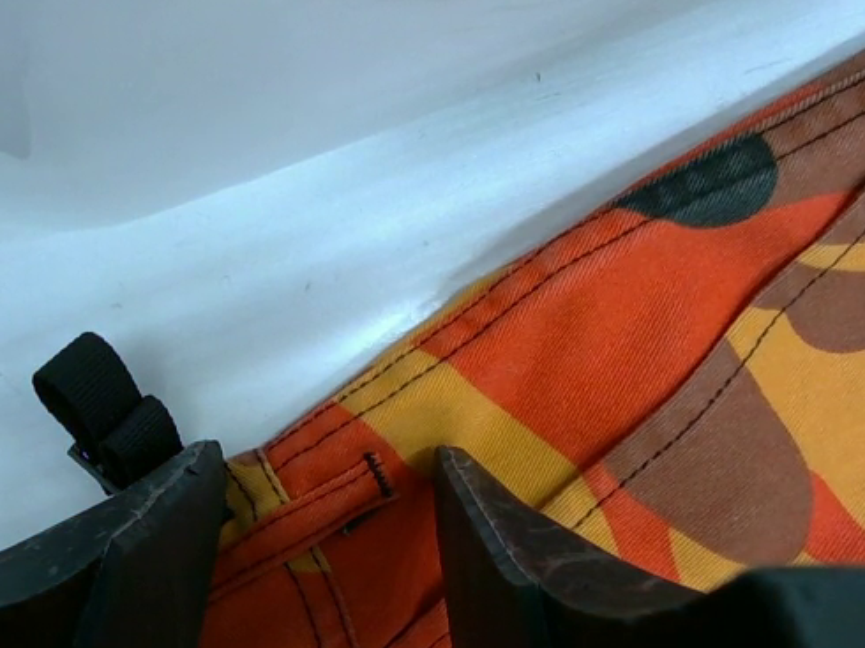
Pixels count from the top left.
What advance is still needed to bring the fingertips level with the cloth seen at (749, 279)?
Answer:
4.0 centimetres
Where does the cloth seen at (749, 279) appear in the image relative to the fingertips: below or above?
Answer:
above
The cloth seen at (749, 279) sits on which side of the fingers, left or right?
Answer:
right
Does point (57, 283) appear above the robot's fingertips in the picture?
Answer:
yes
